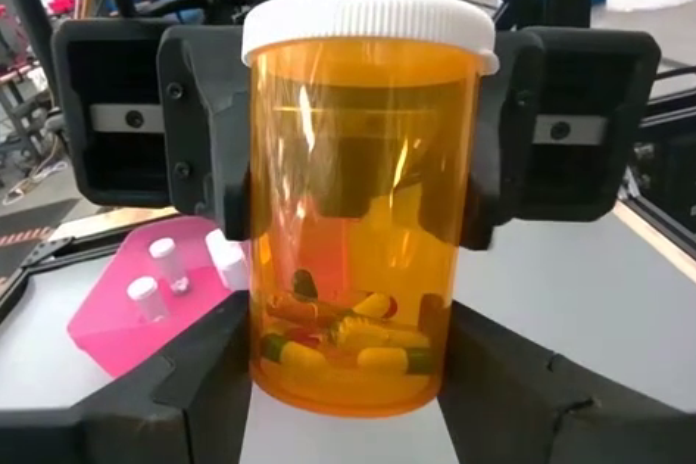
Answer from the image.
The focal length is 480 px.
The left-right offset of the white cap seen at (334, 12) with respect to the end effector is 0.4 centimetres left.
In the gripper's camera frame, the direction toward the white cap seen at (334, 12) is up.
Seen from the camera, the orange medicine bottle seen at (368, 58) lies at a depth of 7.3 centimetres.
